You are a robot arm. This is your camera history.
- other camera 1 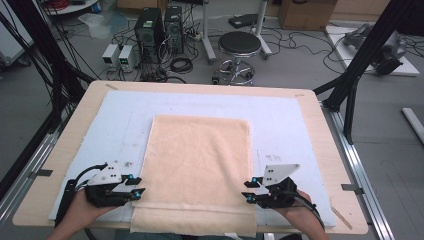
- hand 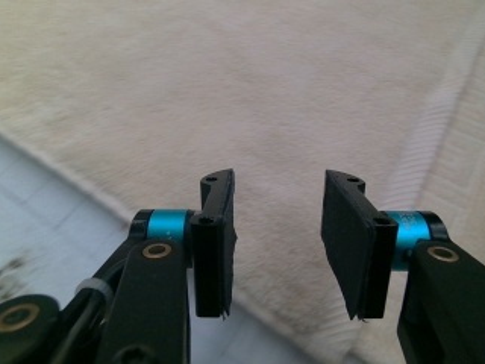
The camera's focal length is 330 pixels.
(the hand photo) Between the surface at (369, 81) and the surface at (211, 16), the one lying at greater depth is the surface at (211, 16).
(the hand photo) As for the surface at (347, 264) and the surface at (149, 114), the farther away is the surface at (149, 114).
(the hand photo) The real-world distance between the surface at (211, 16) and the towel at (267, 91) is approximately 8 cm.
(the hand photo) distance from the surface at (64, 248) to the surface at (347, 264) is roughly 13 cm
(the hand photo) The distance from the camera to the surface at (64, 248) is 15 cm.
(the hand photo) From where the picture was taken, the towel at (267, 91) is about 20 cm away.
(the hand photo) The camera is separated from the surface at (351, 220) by 8 cm.
